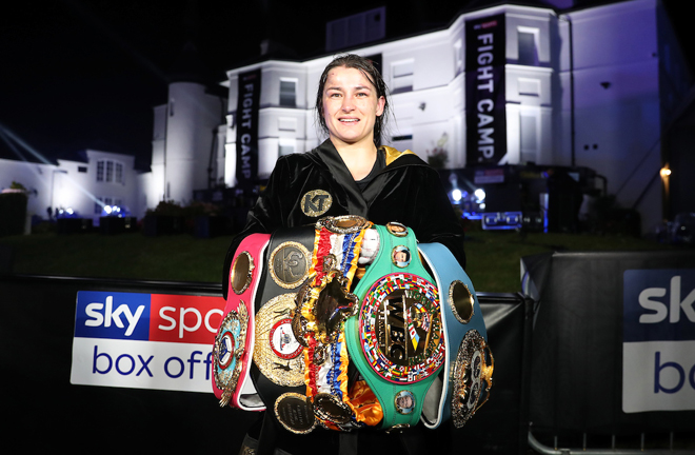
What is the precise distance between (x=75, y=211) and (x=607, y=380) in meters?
37.6

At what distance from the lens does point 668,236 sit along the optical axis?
17.2 meters

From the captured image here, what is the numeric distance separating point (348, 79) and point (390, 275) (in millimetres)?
793

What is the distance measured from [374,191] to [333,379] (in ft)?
2.39

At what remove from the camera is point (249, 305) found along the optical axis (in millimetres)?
1323

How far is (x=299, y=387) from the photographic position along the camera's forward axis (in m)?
1.27

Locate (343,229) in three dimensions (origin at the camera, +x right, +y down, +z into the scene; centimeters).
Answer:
(-1, 0, 129)

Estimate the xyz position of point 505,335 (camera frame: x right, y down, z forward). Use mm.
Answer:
(972, 662, 2758)

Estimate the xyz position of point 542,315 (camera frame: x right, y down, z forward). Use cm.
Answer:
(127, 57, 292)

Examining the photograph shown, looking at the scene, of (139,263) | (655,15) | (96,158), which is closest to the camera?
(139,263)

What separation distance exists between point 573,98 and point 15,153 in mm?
36391

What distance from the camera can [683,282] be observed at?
2.83m

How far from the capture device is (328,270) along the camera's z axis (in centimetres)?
123

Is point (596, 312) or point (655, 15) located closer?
point (596, 312)

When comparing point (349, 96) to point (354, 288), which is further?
point (349, 96)

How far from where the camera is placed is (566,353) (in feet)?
9.53

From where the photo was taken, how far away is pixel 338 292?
3.92ft

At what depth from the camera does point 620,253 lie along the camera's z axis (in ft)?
9.50

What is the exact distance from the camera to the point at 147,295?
2832mm

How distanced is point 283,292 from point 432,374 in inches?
19.0

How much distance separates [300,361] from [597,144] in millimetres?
24841

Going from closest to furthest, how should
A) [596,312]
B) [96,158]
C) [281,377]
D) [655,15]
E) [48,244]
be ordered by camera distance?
[281,377]
[596,312]
[48,244]
[655,15]
[96,158]
